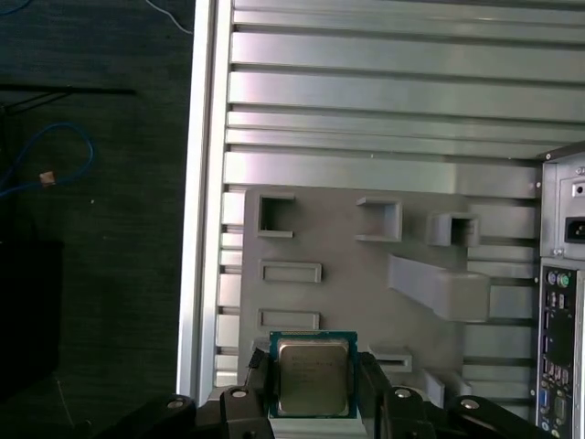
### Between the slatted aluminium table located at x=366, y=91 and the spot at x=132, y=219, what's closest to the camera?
The slatted aluminium table located at x=366, y=91

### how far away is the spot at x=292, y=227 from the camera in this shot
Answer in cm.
34.9 cm

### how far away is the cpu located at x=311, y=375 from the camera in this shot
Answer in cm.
14.4 cm

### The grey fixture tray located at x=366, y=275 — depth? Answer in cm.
34.8 cm

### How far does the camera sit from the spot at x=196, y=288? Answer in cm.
35.4 cm

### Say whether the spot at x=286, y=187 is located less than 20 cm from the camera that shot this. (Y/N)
N

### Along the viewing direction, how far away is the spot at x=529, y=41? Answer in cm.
36.1 cm

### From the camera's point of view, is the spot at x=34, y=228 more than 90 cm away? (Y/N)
Y

